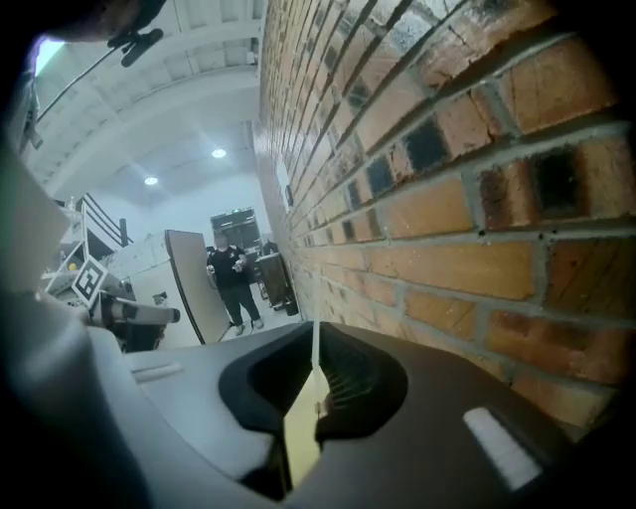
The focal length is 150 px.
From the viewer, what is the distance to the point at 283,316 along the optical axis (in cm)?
250.1

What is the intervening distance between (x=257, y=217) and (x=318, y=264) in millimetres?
5294

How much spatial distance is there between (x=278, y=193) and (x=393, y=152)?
110.2 cm

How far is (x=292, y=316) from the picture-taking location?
96.33 inches

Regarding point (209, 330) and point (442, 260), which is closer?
point (442, 260)

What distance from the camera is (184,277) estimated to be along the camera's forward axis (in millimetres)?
1670

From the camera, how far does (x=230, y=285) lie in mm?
2183

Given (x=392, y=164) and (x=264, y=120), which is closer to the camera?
(x=392, y=164)

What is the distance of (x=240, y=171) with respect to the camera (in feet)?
15.804

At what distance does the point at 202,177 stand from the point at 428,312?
6571 mm

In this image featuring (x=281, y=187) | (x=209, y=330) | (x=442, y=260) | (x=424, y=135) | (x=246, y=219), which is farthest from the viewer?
(x=246, y=219)

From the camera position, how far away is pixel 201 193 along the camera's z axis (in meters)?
4.347

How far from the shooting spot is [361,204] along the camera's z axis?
24.1 cm

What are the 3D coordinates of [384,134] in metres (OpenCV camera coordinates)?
(0.081, -0.143, 0.150)

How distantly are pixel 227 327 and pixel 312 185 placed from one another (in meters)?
2.991

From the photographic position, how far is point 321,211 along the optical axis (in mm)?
412

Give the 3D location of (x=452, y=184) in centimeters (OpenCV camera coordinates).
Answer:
(12.1, -6.0, 10.2)

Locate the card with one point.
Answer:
(316, 349)
